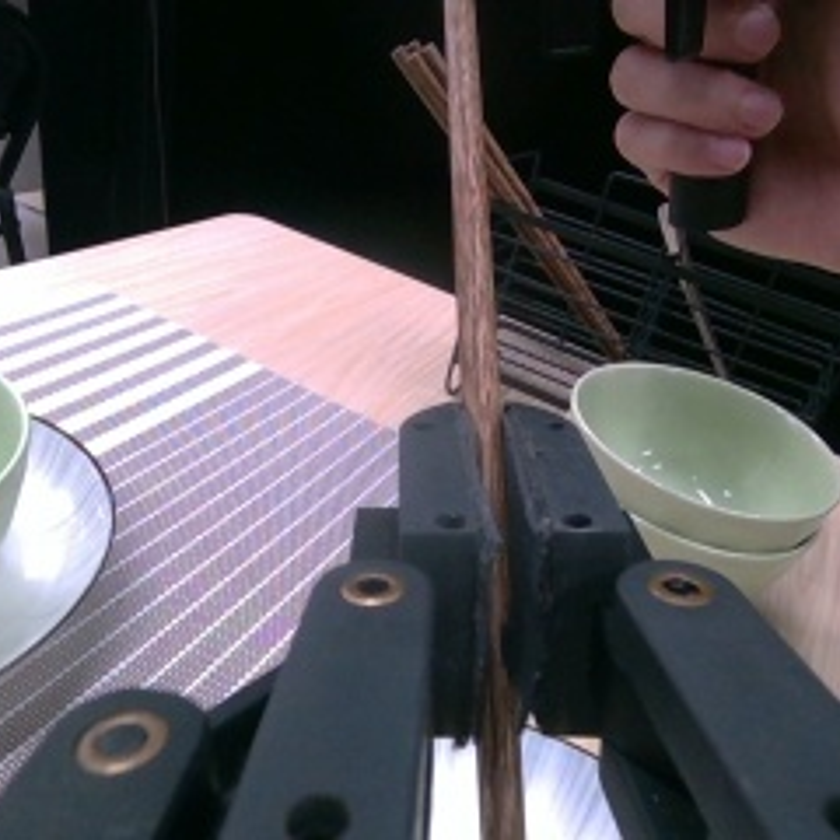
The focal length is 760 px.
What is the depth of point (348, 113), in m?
1.304
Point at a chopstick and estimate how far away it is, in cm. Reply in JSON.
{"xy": [418, 57], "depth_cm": 37.4}
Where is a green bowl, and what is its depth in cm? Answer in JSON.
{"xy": [715, 463], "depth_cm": 38.8}
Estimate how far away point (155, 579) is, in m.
0.312
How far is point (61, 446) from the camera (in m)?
0.324
